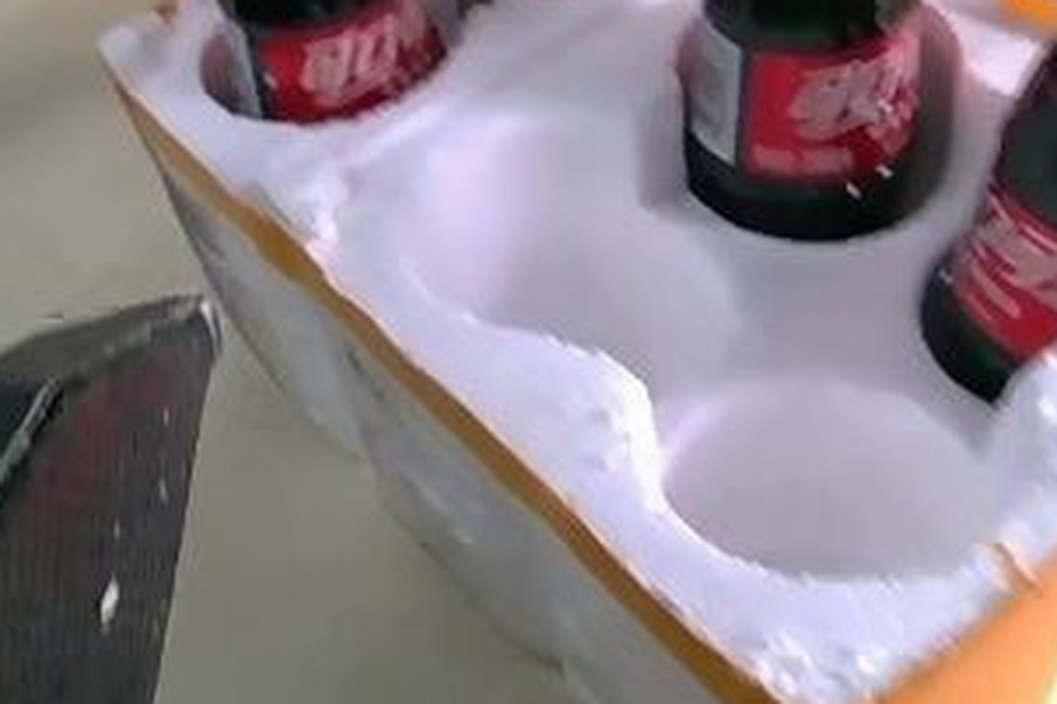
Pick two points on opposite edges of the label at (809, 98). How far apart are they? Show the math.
Real size ≈ 4.8 cm
Edge pixels: (687, 101), (918, 97)
Size in the image = √((918 - 687)² + (101 - 97)²) = 231 px
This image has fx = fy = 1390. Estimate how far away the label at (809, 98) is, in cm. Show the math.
Depth = focal length × real size / size in the image = 1390 × 4.8 / 231 = 28.9 cm
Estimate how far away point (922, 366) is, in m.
0.269
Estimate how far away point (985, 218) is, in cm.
25.4
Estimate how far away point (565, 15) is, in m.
0.324
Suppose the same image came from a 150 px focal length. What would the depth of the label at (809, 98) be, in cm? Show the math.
Depth = focal length × real size / size in the image = 150 × 4.8 / 231 = 3.1 cm
